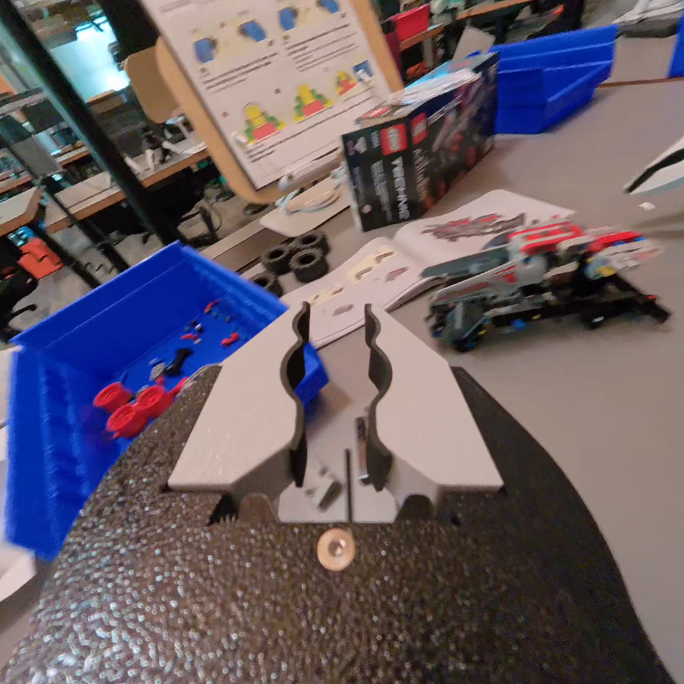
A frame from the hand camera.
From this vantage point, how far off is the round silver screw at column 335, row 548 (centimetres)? Somewhere near 5 centimetres.
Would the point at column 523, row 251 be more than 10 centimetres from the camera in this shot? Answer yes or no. Yes
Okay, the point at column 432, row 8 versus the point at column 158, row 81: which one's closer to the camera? Should be the point at column 158, row 81.
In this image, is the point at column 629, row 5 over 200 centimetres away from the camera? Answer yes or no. Yes
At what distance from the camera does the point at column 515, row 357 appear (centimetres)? Looks like 27 centimetres.
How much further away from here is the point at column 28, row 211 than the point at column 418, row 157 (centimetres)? Something like 79 centimetres.
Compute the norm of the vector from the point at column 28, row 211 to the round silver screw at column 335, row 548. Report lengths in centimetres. Around 180 centimetres, point to point.
